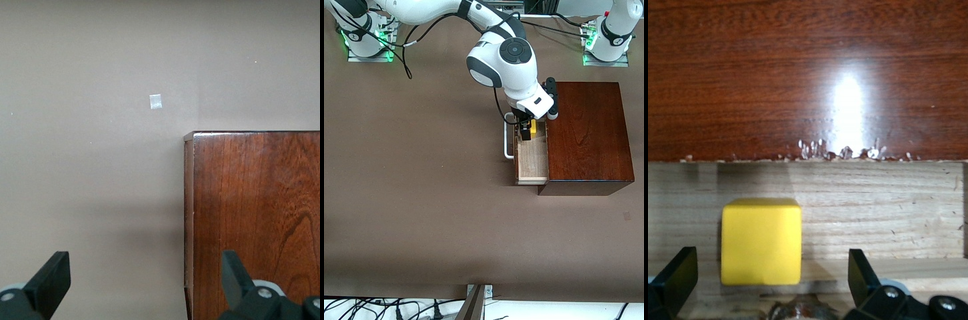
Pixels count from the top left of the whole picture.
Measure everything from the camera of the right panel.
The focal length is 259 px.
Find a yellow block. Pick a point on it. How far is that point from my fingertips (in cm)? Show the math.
Where the fingertips would meet: pixel (775, 255), depth: about 16.4 cm
Yellow block: pixel (761, 242), depth: about 16.1 cm
Forward = object depth - fingertip depth = 16.1 - 16.4 = -0.3 cm
Right of the fingertips: about -0.9 cm
Down from the fingertips: about -0.9 cm
Total distance = sqrt(forward^2 + right^2 + down^2) = sqrt((-0.3)^2 + (-0.9)^2 + (-0.9)^2) = 1.3 cm
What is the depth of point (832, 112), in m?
0.127
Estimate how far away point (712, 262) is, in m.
0.198
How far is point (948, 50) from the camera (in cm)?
13.2
